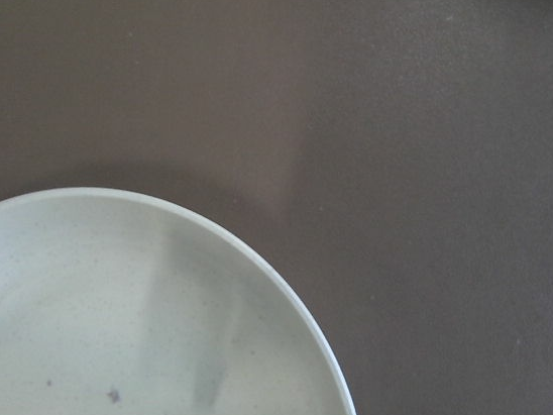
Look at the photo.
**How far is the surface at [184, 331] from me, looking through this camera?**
~7.2 in

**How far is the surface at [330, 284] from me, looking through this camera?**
~7.2 in

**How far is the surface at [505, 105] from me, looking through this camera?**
~7.0 in

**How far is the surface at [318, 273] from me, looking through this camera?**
~7.2 in

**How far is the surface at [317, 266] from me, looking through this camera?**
~7.2 in

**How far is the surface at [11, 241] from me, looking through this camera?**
~7.2 in

